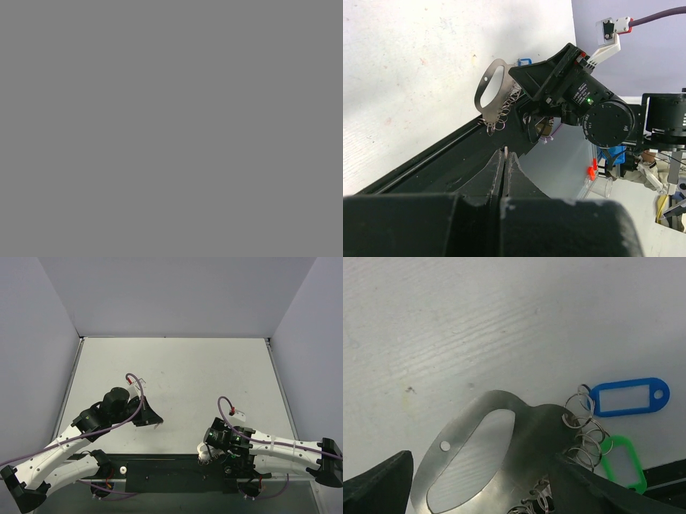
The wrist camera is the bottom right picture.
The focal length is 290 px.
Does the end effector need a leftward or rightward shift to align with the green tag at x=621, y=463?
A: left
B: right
B
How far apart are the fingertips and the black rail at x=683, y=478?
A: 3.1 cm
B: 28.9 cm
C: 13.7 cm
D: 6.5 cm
C
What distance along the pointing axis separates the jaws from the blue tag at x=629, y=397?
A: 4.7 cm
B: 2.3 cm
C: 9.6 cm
A
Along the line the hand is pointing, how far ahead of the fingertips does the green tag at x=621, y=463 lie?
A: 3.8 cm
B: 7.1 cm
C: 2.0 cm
C
